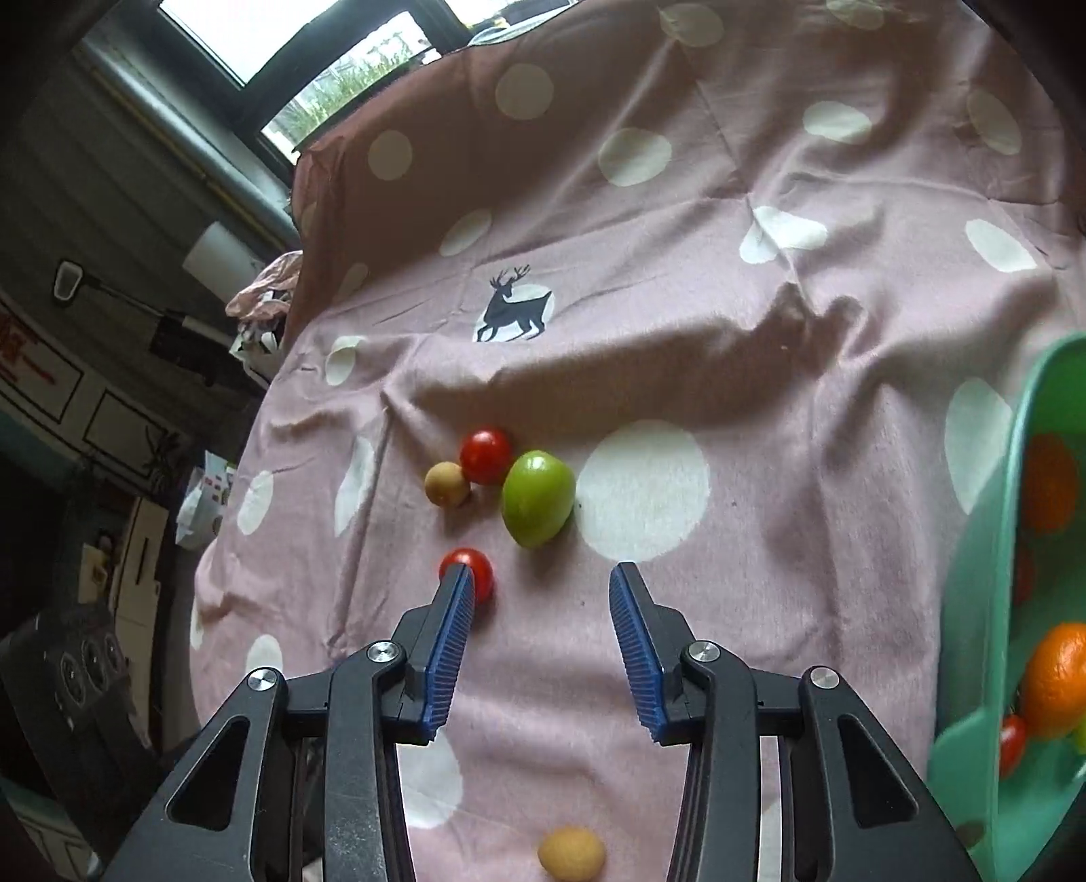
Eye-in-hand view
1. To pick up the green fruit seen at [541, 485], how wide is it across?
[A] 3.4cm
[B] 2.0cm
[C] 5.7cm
A
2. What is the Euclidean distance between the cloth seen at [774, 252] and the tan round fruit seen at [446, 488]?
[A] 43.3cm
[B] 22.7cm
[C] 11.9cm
B
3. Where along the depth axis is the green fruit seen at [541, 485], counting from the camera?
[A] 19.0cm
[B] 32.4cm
A
